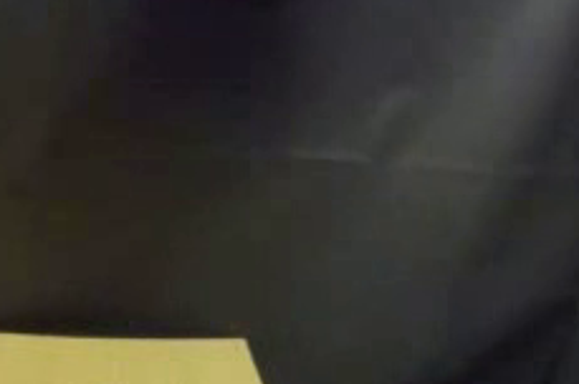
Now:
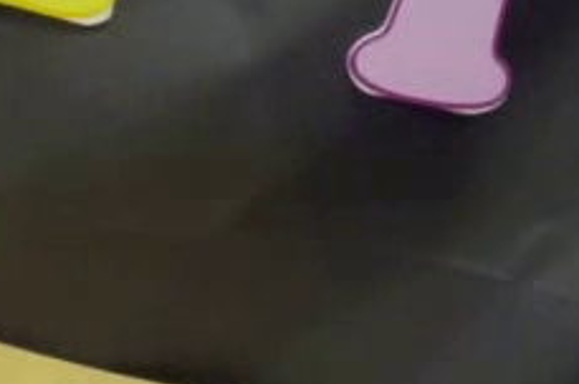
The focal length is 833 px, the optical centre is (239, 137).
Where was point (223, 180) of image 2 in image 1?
[10, 120]
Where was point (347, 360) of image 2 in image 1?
[214, 277]
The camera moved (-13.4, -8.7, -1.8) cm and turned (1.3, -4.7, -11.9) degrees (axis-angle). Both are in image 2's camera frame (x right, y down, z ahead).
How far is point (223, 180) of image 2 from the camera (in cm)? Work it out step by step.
Match in image 1: (10, 120)
Lens distortion: too large to triangulate
Depth by eye ~ 81.3 cm
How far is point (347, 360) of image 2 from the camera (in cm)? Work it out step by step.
Match in image 1: (214, 277)
Lens distortion: too large to triangulate
Depth by eye ~ 87.2 cm
